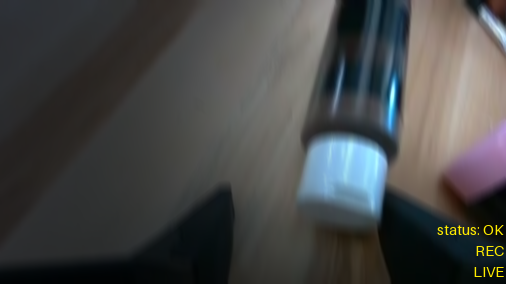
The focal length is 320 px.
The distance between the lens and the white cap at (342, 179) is 3.4 inches.
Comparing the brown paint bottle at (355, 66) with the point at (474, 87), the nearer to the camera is the brown paint bottle at (355, 66).
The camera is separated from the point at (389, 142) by 3.7 inches.
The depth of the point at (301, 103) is 5.1 inches.
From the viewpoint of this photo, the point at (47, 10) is 5.8 inches away.
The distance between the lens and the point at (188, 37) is 5.6 inches.
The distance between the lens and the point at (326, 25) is 5.9 inches.
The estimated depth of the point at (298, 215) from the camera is 4.3 inches.
